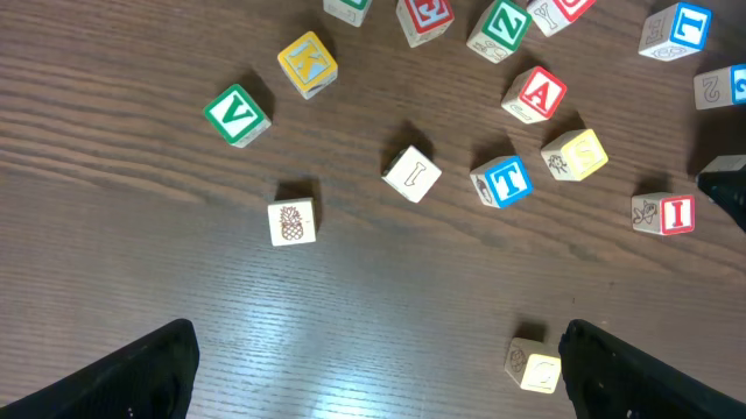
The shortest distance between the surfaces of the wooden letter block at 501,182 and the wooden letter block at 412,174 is 1.2 inches.
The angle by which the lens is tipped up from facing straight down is 9 deg.
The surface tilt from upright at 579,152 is 89 deg.
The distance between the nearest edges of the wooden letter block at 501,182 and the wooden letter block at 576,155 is 1.1 inches.
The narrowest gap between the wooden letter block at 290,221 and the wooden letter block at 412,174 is 2.1 inches.
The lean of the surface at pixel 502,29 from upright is 90 deg.
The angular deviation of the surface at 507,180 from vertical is 89 deg.
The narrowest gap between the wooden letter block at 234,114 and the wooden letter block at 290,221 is 1.7 inches.
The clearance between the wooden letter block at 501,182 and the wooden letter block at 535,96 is 1.2 inches.
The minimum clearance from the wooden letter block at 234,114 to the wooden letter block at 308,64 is 1.1 inches.
